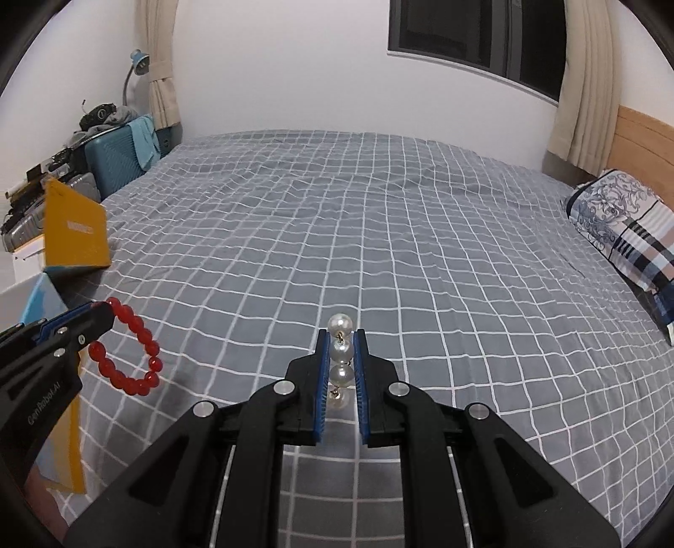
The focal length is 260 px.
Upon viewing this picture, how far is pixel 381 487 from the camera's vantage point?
0.156 m

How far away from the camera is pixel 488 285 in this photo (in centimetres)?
37.4

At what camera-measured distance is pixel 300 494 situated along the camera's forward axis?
148mm

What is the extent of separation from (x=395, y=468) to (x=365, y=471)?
0.083 ft

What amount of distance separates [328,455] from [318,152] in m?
0.851

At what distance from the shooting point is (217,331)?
0.882 ft

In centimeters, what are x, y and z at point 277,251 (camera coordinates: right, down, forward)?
(-10.9, -3.8, 41.1)

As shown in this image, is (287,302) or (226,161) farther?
(226,161)

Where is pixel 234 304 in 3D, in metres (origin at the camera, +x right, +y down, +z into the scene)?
(-0.137, 0.037, 0.302)

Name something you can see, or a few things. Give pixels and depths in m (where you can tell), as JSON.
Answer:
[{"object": "grey checked bed", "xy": [379, 232], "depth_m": 0.483}, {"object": "pearl strand", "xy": [340, 363]}, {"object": "red bead bracelet", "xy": [127, 358]}]

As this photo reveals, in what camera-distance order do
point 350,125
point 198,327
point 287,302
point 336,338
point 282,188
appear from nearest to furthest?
point 336,338 < point 198,327 < point 287,302 < point 282,188 < point 350,125

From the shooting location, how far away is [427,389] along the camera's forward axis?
0.750ft

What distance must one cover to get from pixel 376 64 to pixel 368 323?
38.30 inches

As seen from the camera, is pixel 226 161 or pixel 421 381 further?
pixel 226 161

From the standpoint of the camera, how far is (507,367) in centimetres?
24.4

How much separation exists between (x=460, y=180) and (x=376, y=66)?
21.81 inches

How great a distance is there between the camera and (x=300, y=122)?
0.920 meters

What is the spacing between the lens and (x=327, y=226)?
0.493 meters
